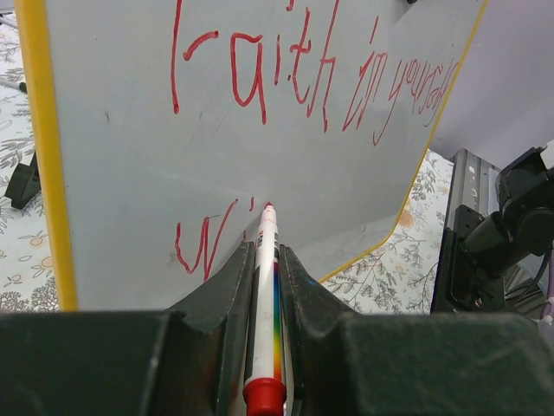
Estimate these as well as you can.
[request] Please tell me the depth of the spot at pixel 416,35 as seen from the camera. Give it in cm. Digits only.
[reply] 22.5
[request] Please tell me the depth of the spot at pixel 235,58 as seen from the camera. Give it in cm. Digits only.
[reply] 13.2
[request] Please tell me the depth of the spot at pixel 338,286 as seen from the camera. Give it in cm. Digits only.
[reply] 35.2
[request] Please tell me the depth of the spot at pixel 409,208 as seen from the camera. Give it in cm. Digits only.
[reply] 48.1
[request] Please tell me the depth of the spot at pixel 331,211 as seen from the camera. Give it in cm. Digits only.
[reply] 25.5
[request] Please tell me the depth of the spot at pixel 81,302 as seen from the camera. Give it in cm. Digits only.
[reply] 13.0
